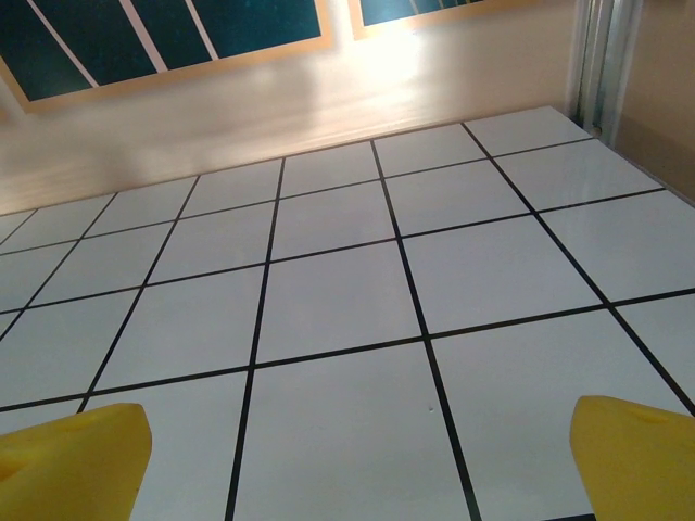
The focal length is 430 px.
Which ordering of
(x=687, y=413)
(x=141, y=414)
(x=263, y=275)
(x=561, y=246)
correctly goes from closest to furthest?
1. (x=141, y=414)
2. (x=687, y=413)
3. (x=561, y=246)
4. (x=263, y=275)

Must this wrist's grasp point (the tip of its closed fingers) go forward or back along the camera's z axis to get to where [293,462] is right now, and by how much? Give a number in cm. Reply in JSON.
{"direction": "forward", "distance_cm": 10.0}

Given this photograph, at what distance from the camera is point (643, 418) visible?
75mm

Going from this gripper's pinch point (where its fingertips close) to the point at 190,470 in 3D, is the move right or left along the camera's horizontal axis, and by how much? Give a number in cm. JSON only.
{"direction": "left", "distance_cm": 7.5}

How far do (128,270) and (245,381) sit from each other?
18.1 cm

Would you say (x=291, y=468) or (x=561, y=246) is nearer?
(x=291, y=468)

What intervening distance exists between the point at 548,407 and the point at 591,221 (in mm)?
156

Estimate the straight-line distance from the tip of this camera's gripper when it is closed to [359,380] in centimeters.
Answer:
13.2

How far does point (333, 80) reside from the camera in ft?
1.461

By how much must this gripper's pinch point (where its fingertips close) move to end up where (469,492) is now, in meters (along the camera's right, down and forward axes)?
(0.047, 0.056, 0.077)

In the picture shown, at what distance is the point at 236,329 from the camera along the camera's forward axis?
27.2 centimetres

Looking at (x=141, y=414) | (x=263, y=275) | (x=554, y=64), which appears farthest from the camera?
(x=554, y=64)

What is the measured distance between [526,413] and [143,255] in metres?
0.319

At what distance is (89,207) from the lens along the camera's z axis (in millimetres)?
476

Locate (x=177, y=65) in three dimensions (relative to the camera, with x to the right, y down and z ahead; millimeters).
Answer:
(-170, -200, 427)

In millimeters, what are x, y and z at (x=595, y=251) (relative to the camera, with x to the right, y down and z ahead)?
(156, -9, 267)

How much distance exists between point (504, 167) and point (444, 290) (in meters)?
0.165

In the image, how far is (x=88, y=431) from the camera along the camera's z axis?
77 millimetres

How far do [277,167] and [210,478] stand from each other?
1.103 ft

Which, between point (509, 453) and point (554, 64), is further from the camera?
point (554, 64)

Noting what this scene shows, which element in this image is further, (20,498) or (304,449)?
(304,449)

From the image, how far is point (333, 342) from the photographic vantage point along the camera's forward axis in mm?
248

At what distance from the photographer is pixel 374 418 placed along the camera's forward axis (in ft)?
0.669

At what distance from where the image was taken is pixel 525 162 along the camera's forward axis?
1.223 feet

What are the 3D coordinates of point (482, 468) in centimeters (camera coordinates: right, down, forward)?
(5.6, 8.4, 17.6)

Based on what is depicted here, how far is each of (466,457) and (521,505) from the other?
2.7 centimetres

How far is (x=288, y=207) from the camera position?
38.7 cm
